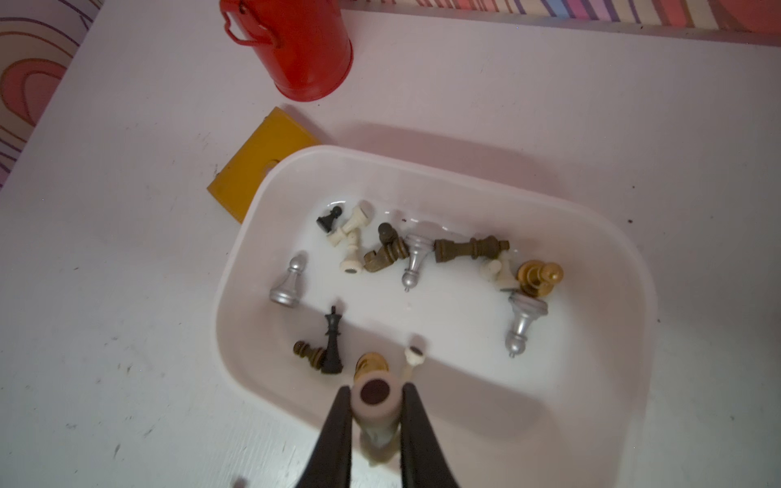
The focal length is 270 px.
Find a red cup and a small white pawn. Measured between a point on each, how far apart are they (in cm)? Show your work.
Red cup: at (294, 31), depth ≈ 23.4 cm
Small white pawn: at (351, 265), depth ≈ 22.9 cm
Gap in the image plane ≈ 19.3 cm
Depth gap = 23.4 − 22.9 = 0.5 cm
Straight-line distance = √(gap in the image plane² + depth gap²) = √(19.3² + 0.5²) = 19.3 cm
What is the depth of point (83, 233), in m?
0.31
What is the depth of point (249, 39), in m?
0.24
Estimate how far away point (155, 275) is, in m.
0.28
